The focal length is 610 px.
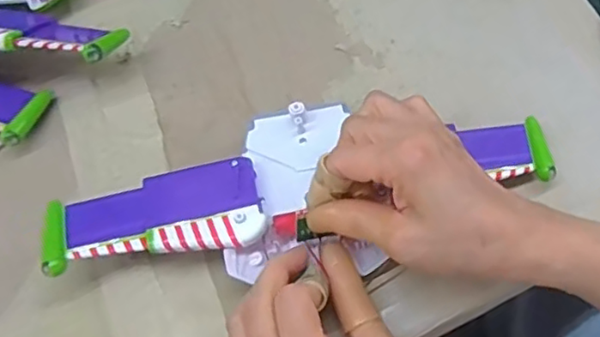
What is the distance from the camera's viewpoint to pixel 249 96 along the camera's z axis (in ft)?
1.403

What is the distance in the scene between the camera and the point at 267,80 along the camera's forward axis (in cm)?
43.1

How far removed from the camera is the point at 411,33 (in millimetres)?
429

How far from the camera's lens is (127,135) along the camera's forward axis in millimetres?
433

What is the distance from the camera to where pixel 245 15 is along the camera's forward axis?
455 mm

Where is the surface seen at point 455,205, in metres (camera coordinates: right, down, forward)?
(0.077, 0.019, 0.296)

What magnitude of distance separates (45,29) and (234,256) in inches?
8.10

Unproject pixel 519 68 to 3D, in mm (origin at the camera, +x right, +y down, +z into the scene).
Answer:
(155, -70, 407)

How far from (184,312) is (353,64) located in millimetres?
192

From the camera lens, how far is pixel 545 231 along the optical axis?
29.6 centimetres

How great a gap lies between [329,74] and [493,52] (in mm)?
119

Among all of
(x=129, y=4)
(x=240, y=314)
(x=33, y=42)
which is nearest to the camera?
(x=240, y=314)

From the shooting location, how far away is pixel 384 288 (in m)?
0.367

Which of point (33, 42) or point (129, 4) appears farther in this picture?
point (129, 4)

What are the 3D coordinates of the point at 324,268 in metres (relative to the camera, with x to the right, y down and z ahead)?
(0.015, 0.056, 0.351)

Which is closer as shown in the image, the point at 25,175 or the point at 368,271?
the point at 368,271

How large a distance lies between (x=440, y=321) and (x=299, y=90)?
179 millimetres

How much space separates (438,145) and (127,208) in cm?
18.4

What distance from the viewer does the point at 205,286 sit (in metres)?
0.383

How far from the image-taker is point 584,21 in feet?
1.337

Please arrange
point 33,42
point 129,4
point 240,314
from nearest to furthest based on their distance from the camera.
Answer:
point 240,314, point 33,42, point 129,4

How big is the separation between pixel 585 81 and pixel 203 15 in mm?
283

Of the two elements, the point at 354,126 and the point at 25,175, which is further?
the point at 25,175
